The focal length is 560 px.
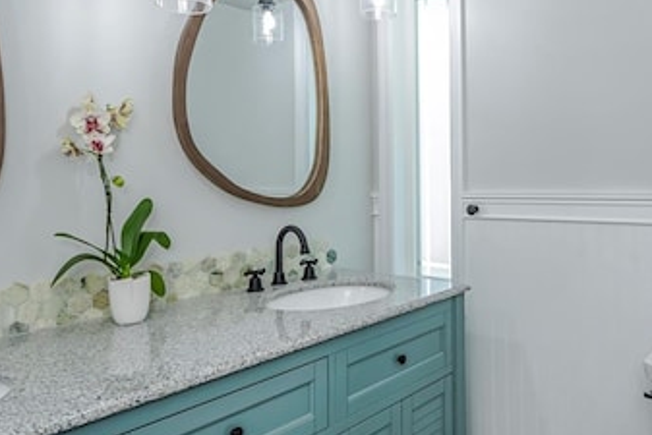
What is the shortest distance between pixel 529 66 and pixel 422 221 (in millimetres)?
829

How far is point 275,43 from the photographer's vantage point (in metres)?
2.03

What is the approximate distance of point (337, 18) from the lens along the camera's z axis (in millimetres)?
2247

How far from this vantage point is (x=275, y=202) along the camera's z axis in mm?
2047

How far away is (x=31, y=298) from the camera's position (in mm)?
1501

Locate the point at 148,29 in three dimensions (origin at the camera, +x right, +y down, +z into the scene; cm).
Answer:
(-51, -56, 169)

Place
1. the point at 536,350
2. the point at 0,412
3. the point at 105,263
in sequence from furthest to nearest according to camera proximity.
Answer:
the point at 536,350 > the point at 105,263 > the point at 0,412

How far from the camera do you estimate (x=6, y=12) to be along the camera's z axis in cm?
143

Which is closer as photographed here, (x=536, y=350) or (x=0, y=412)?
(x=0, y=412)

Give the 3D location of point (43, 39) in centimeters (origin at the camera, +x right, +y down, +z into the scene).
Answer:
(-71, -46, 150)

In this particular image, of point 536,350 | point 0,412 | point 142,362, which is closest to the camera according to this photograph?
point 0,412

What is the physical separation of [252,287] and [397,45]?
1.19 meters

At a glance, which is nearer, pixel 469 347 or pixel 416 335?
pixel 416 335

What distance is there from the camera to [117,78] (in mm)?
1640

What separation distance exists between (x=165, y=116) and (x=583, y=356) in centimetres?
150

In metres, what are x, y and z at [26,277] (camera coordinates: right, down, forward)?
(-0.72, 0.14, 1.50)

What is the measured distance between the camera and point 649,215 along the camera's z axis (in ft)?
5.14

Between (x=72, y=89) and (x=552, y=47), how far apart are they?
4.73ft

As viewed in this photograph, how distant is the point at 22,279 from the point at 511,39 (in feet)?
5.31

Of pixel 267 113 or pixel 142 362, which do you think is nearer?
pixel 142 362

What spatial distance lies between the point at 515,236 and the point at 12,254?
1471 millimetres

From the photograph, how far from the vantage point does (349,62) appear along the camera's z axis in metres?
2.30

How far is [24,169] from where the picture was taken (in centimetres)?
149
